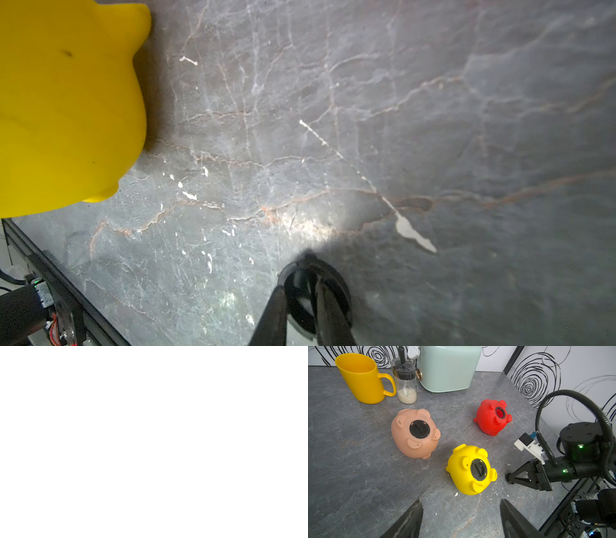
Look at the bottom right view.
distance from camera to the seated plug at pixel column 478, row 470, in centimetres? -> 24.7 cm
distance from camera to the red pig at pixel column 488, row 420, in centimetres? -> 36.2 cm
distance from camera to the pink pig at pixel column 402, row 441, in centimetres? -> 23.1 cm
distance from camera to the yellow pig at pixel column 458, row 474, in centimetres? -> 23.7 cm
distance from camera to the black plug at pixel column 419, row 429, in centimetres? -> 24.6 cm
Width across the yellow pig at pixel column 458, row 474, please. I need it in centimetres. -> 9.6 cm
